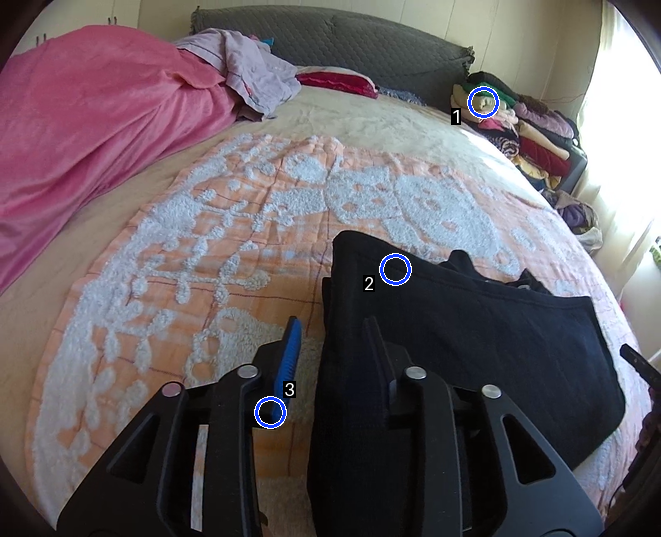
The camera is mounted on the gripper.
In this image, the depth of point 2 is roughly 0.194 m.
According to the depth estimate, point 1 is 1.137 m from the camera.
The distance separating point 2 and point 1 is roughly 1.656 m.
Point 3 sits 0.064 m from the camera.
